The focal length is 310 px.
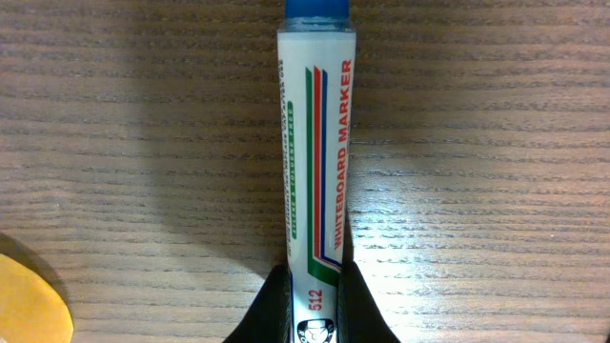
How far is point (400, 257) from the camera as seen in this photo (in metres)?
0.095

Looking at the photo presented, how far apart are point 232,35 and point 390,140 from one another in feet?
0.152

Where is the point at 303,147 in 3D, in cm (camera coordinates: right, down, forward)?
(-0.1, -0.5, 6.4)

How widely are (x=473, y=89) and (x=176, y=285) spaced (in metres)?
0.103

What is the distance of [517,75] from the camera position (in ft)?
0.249

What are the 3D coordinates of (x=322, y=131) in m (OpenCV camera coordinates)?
(0.003, -0.008, 0.063)

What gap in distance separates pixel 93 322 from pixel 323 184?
0.097 metres

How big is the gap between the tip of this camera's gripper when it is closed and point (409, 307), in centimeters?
3.8

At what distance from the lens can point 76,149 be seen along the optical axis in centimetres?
8.1

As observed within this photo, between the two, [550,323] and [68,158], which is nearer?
[68,158]

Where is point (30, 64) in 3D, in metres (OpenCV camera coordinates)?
(-0.066, -0.026, 0.073)

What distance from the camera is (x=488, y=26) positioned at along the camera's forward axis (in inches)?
2.82

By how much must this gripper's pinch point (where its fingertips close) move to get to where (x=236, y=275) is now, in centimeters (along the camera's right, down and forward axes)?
(-2.1, -0.1, 0.2)

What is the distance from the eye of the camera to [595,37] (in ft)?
0.239

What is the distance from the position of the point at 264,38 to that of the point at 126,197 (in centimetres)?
5.8

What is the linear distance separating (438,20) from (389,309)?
87mm

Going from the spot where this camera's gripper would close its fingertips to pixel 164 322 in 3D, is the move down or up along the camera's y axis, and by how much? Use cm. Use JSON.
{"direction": "down", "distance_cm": 1.7}

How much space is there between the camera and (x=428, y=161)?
84 mm

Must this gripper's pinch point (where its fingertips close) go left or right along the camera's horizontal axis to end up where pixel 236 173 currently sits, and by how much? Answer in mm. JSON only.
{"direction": "left", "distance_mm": 18}

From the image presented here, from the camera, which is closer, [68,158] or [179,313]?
[68,158]

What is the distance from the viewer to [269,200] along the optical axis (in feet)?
0.285

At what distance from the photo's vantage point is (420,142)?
0.082m

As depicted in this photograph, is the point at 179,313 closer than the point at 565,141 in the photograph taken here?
No

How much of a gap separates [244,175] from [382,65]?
45 millimetres

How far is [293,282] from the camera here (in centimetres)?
8.2
